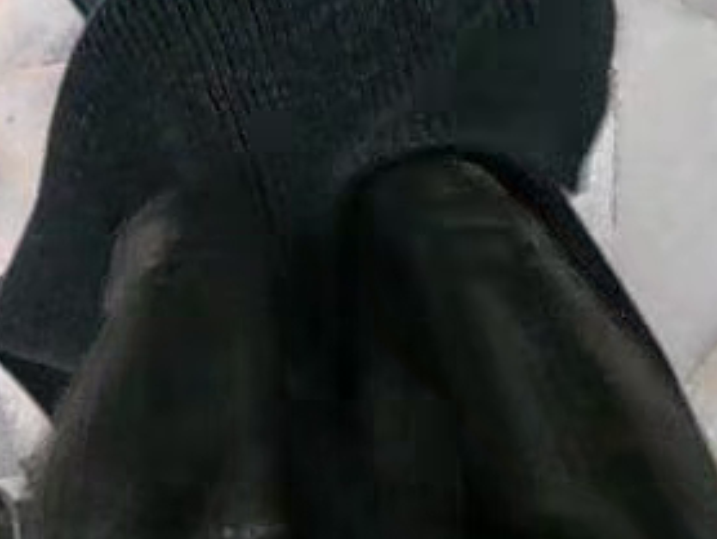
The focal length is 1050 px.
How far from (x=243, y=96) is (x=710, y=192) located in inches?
30.57

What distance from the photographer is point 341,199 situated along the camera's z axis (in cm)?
8.8

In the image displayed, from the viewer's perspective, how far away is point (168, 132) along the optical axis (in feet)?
0.30

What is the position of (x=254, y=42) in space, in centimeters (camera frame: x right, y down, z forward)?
(-0.9, -1.9, 8.8)

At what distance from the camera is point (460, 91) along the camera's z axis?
9.0 centimetres

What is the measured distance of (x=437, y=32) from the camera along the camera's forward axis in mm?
89

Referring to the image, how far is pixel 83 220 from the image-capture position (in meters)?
0.10

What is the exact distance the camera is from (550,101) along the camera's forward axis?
0.310ft

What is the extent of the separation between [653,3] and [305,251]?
31.99 inches

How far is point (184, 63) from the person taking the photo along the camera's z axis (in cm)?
8.9

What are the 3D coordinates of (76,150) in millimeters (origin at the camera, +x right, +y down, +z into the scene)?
(-28, -12, 100)

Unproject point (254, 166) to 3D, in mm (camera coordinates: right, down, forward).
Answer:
(-9, -9, 88)

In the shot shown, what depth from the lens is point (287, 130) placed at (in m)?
0.09

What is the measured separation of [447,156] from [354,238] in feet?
0.03

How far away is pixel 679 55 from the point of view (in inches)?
32.86
